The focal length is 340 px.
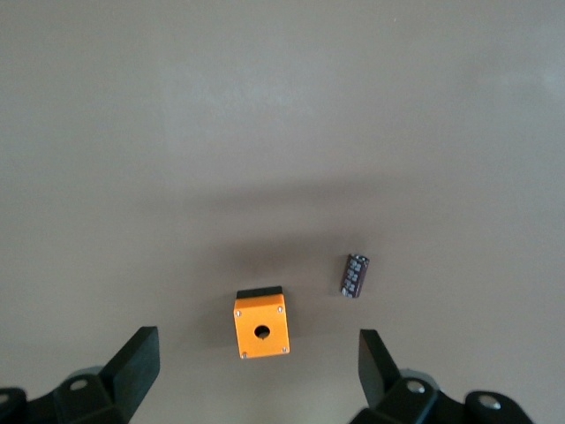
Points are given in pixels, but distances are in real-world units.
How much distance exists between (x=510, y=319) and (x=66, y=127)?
75.5cm

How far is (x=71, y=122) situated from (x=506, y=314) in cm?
74.0

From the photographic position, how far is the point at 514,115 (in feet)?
1.643

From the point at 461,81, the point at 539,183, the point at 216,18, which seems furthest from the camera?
the point at 539,183

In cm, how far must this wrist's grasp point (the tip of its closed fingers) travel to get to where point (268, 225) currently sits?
35.2

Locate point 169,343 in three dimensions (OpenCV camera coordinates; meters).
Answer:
(-0.186, 0.208, 0.546)

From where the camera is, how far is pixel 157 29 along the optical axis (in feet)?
1.461

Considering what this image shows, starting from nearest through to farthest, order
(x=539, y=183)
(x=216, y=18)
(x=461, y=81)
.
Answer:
(x=216, y=18)
(x=461, y=81)
(x=539, y=183)

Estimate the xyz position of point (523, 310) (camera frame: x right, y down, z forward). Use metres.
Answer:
(0.407, 0.165, 0.575)

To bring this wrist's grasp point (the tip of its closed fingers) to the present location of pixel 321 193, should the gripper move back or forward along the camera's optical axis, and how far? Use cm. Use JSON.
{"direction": "forward", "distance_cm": 34.4}

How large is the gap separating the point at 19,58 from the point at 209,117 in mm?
253

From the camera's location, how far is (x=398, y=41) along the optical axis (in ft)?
1.534

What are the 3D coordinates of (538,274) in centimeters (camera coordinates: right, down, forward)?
(42.2, 10.1, 56.2)

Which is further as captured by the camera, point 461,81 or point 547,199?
point 547,199

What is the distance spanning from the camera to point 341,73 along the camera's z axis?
47.2cm

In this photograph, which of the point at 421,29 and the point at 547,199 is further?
the point at 547,199

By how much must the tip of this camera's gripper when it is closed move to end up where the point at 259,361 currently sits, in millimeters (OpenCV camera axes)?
(-30, 186, 400)

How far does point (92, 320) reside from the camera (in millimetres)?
529

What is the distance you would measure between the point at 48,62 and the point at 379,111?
45.0 centimetres

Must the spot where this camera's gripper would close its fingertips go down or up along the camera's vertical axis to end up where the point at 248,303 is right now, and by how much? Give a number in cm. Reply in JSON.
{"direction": "down", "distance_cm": 6.9}

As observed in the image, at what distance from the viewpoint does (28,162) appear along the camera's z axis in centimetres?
47.1

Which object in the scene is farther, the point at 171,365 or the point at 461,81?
the point at 171,365

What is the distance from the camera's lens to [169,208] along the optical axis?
498 millimetres

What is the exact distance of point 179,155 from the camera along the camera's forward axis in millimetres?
483

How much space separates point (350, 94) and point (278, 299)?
0.309 meters

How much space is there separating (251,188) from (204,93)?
0.146m

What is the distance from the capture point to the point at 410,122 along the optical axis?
49.3cm
